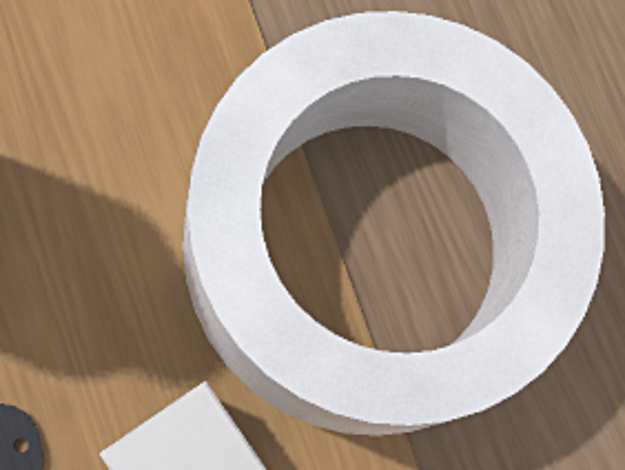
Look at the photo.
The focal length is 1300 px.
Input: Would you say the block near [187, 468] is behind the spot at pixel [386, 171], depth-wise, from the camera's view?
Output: nope
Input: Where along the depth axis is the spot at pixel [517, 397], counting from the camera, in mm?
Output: ~391 mm
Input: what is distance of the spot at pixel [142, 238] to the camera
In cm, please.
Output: ~38.4 cm
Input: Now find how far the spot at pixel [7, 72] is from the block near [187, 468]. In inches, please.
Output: ~5.2 in
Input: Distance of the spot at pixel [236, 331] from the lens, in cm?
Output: ~33.3 cm
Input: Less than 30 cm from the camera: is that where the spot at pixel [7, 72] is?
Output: nope
